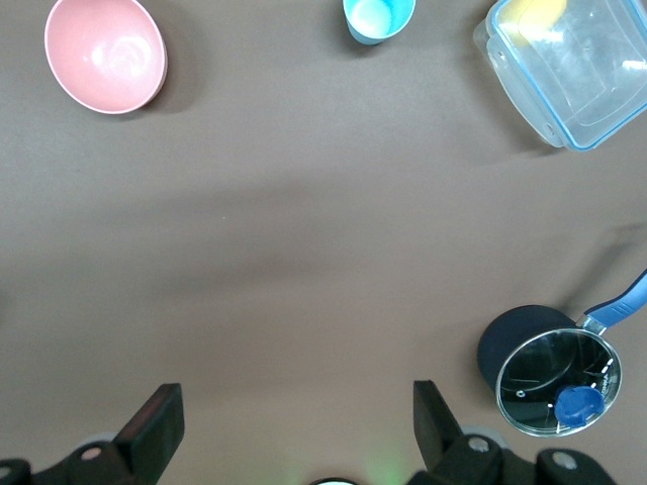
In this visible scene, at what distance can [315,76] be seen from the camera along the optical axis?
505 millimetres

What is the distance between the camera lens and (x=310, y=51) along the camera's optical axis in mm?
497

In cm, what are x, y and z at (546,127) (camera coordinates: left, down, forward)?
(-26.9, -14.2, 47.4)

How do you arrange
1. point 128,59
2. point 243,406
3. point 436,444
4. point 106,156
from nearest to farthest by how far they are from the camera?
point 436,444 → point 128,59 → point 106,156 → point 243,406

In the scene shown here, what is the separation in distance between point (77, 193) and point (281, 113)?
308 mm

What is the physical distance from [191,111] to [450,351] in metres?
0.520

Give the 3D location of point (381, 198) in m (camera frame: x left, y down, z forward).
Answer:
(-0.078, -0.064, 0.550)

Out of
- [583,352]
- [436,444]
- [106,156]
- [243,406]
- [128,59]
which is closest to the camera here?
[436,444]

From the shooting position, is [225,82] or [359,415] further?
[359,415]

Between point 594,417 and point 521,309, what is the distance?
0.162 m

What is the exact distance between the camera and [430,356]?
0.620 m

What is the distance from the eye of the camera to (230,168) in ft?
1.758

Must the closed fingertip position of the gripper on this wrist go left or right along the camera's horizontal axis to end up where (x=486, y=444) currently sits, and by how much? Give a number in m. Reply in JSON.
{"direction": "right", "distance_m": 0.053}

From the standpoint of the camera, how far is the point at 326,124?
0.522 m

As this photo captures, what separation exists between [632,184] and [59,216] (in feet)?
2.667

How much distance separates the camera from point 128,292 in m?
0.585

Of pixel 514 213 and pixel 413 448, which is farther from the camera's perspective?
pixel 413 448

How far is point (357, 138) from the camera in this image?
52.7 centimetres

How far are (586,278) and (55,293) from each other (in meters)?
0.803

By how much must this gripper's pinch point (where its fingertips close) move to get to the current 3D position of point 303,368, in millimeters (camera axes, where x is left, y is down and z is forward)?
(25, 138, 459)

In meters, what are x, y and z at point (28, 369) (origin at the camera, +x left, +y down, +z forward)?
(0.475, 0.200, 0.620)

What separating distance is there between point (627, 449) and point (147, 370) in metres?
0.824

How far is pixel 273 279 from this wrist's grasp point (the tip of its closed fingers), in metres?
0.423

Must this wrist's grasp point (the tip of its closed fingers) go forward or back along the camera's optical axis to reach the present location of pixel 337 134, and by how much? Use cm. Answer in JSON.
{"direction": "forward", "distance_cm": 36.1}

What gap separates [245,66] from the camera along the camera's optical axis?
0.501 metres

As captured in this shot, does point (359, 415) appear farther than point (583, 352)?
Yes

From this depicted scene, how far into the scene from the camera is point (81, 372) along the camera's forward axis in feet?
2.043
